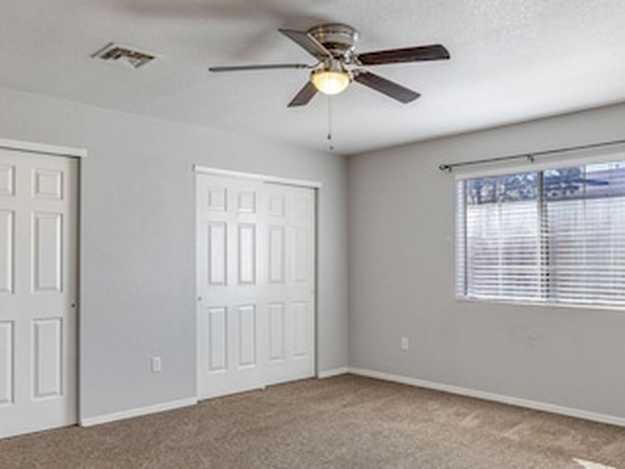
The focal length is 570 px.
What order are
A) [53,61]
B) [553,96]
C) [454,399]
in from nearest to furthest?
[53,61]
[553,96]
[454,399]

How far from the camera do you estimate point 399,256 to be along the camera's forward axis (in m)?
5.98

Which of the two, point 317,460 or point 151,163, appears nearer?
point 317,460

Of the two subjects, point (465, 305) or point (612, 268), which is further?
point (465, 305)

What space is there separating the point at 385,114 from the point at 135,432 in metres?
3.15

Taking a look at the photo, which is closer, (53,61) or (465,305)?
(53,61)

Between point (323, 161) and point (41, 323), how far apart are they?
3296 mm

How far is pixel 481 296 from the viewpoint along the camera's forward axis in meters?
5.30

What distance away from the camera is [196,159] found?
5179mm

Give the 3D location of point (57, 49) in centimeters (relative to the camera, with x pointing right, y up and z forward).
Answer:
(-149, 107, 338)

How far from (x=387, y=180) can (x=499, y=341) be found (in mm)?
2046

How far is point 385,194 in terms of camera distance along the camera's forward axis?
6.12m

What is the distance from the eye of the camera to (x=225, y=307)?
17.7 ft

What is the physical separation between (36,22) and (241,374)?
3.55 meters

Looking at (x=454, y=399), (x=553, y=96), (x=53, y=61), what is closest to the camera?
(x=53, y=61)

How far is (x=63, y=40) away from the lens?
324cm

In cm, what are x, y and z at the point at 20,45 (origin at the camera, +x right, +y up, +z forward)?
(-168, 108, 334)

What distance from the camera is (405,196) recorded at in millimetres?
5930

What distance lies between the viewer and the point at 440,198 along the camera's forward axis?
5.62 metres

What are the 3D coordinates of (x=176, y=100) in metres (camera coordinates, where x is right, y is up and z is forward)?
(-1.03, 1.01, 4.40)

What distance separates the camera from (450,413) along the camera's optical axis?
469 centimetres

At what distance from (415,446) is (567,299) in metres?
1.90

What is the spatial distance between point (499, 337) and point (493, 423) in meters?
0.94
